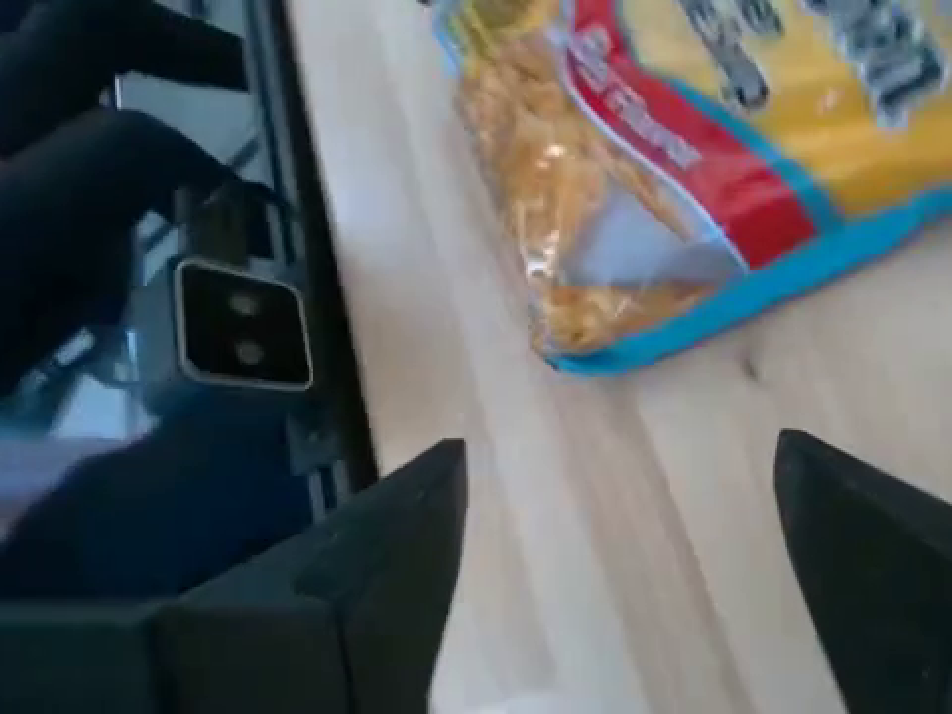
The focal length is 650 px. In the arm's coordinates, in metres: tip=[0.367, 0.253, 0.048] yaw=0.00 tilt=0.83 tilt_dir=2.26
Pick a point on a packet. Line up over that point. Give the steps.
Packet: pixel (718, 159)
Going straight down, the gripper lands at: (715, 481)
Gap right in the image ~ 0.015 m
Gap up in the image ~ 0.062 m
Image right, in the arm's axes = (cos(yaw), sin(yaw)) = (cos(0.00), sin(0.00)) = (1.000, 0.000)
Image up, in the arm's axes = (-sin(yaw), cos(yaw)) = (0.000, 1.000)
Move = gap right * image right + gap up * image up = 0.015 * (1.000, 0.000) + 0.062 * (0.000, 1.000) = (0.015, 0.062) m
Target = tip + move = (0.367, 0.253) + (0.015, 0.062) = (0.382, 0.315) m
Length of the move = sqrt(0.015**2 + 0.062**2) = 0.064 m
Already lined up (within 0.02 m)? 0.064 >= 0.02, so no
